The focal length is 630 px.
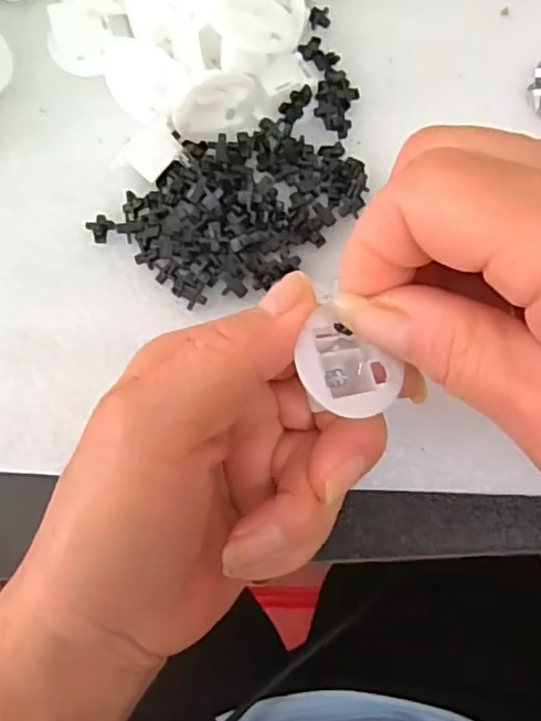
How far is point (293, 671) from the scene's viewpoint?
0.347 metres

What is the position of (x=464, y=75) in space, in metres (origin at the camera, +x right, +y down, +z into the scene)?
(0.080, -0.116, 0.263)

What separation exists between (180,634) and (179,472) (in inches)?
2.39

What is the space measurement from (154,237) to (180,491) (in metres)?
0.122

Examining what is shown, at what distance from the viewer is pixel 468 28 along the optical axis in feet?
0.896

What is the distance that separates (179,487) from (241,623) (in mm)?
338

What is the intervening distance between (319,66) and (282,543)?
19.1 centimetres

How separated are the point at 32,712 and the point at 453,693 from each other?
0.274 m

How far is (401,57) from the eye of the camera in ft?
0.878

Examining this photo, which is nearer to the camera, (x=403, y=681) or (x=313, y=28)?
(x=313, y=28)

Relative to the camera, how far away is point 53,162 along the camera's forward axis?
260 mm

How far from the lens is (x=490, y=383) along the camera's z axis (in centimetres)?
13.6

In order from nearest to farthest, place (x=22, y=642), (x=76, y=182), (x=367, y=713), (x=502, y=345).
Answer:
(x=502, y=345) < (x=22, y=642) < (x=76, y=182) < (x=367, y=713)

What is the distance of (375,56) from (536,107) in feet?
0.223

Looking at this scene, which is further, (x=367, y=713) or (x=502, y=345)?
(x=367, y=713)

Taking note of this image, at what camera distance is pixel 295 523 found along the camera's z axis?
0.567 ft

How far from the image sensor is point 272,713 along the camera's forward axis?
0.337 m

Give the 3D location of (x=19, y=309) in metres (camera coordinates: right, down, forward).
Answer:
(-0.095, -0.019, 0.242)

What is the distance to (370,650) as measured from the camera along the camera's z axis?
362 mm

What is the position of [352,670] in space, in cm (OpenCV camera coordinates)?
(4.9, 18.4, 35.7)

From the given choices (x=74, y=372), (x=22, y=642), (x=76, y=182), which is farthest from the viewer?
(x=76, y=182)

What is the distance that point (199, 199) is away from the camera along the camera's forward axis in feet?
0.798

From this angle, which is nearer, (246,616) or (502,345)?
(502,345)
